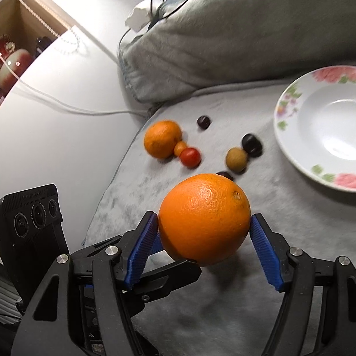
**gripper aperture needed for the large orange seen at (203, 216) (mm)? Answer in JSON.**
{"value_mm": 59}

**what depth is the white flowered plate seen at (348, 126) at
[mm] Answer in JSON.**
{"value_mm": 145}

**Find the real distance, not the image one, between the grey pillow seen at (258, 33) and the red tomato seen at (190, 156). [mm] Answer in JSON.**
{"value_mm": 209}

